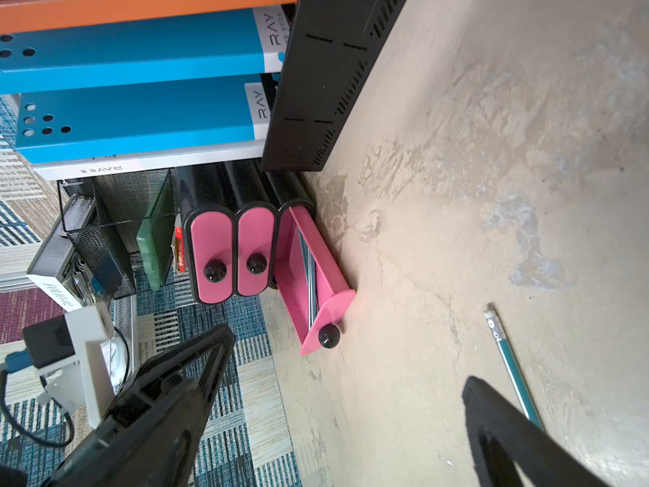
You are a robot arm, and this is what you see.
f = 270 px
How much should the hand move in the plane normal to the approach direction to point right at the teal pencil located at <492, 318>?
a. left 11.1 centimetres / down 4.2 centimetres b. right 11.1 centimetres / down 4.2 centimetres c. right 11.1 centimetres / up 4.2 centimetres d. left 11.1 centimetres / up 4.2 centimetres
b

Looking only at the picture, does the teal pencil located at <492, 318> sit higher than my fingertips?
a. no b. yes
b

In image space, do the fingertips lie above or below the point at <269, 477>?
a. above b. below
a

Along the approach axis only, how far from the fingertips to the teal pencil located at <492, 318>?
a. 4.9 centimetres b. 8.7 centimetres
b

